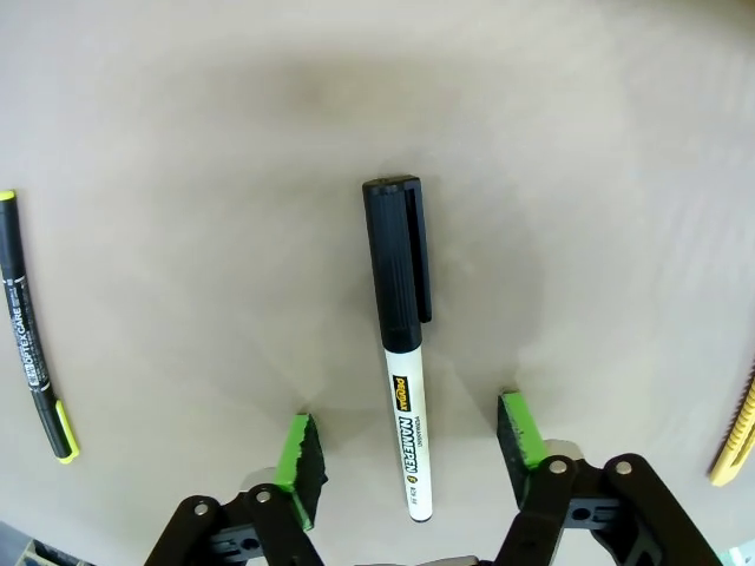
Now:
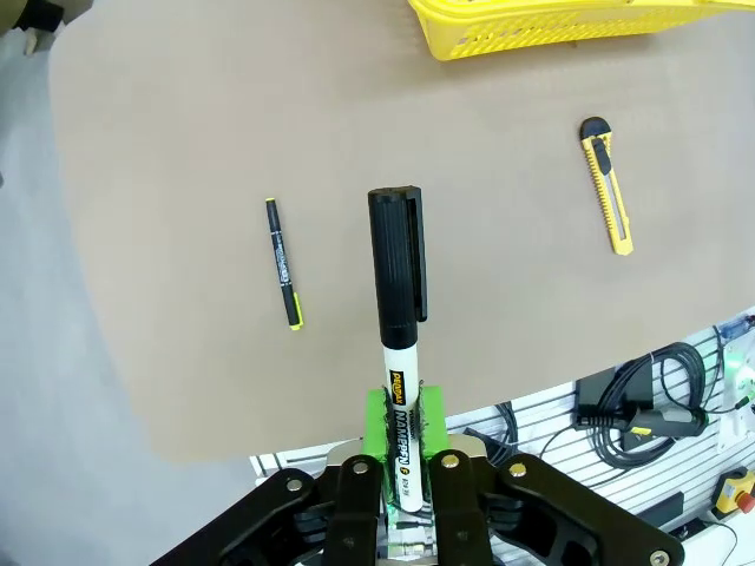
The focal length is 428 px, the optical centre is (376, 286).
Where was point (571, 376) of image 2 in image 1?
out of view
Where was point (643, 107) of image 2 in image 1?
out of view
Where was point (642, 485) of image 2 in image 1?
out of view
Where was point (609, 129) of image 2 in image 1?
out of view
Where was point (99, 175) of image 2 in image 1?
out of view
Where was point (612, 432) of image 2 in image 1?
out of view
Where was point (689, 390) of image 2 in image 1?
hidden
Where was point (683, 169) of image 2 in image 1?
out of view
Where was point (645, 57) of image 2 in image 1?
out of view
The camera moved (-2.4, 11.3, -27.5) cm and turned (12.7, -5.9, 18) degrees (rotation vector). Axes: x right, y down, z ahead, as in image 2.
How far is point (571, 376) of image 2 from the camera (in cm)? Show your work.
Same point in image 1: out of view, so can't triangulate
Depth ≈ 43.0 cm
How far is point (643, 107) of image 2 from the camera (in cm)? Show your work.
Same point in image 1: out of view, so can't triangulate
Depth ≈ 37.3 cm
